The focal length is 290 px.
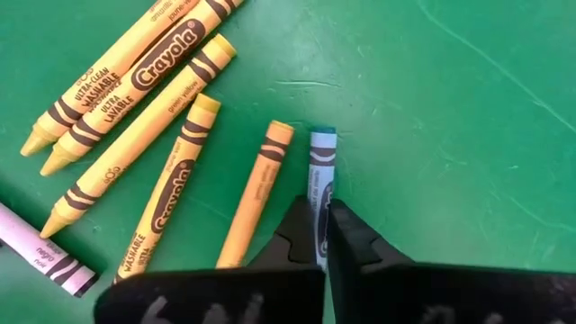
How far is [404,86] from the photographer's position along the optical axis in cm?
9.6

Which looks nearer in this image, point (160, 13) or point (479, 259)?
point (160, 13)

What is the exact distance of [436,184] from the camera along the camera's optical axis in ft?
0.335

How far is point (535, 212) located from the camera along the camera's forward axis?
0.107m

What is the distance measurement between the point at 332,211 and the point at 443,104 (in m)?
0.053

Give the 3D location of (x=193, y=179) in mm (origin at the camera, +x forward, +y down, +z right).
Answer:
(96, 6, -33)

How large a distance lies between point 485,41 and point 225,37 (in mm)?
87

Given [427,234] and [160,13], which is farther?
[427,234]

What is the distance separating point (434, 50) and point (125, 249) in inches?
4.89

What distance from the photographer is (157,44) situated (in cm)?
8.5

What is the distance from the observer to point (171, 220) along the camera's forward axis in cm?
9.8

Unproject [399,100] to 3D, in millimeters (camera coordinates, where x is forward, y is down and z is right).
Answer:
(97, -21, 36)

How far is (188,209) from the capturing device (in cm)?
9.7

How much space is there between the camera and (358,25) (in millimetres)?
93

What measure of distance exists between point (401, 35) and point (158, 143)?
0.286 feet

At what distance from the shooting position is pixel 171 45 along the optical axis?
0.085 meters

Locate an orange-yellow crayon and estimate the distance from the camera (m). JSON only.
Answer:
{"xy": [254, 184], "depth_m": 0.091}

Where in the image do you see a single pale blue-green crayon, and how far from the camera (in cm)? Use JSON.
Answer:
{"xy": [319, 171], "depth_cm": 9.5}
